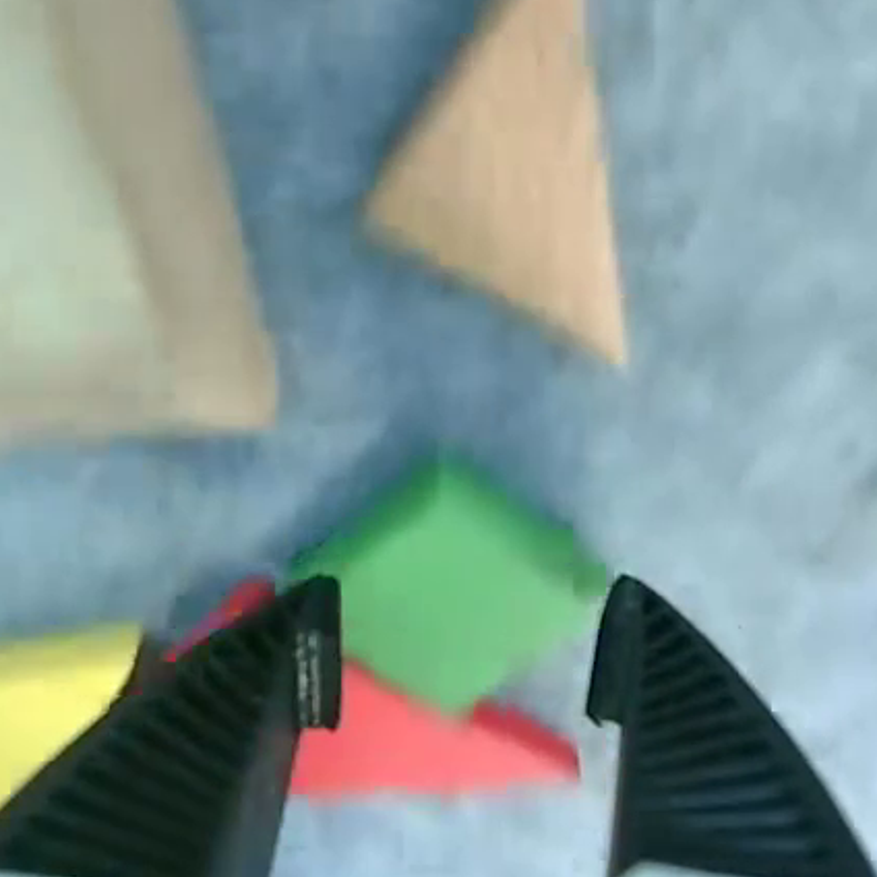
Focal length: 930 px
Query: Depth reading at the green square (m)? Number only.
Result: 0.126
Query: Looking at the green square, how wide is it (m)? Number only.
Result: 0.036
